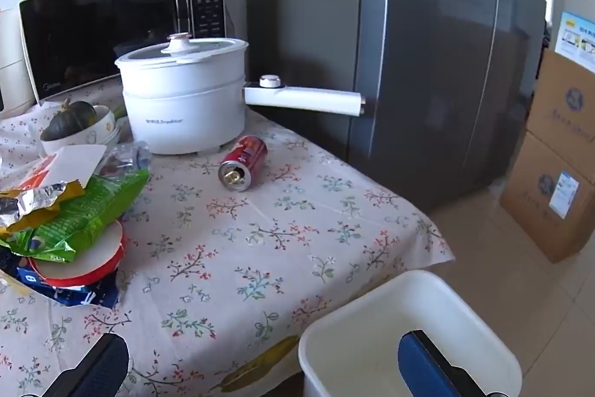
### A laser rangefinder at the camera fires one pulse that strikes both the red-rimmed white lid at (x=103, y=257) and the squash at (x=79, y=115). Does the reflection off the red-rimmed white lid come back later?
no

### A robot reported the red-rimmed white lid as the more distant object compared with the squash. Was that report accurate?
no

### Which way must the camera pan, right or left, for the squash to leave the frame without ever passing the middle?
right

